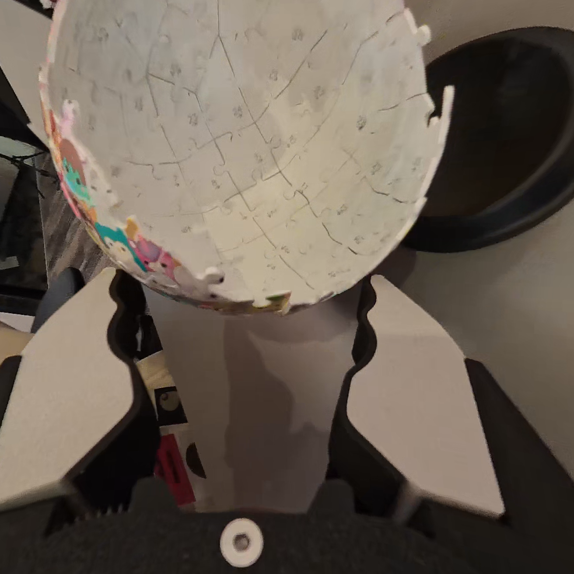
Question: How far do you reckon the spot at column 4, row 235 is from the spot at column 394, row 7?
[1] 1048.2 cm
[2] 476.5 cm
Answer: 2

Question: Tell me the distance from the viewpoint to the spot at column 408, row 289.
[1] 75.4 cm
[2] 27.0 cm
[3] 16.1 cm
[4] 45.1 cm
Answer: 3

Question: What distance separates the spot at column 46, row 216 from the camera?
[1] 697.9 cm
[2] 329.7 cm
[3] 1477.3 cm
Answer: 2

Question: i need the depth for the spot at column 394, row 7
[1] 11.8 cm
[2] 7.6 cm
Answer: 1

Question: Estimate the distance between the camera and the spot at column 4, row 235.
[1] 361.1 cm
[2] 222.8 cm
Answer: 1

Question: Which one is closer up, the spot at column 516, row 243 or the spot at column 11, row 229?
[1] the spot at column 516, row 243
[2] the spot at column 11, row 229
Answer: 1

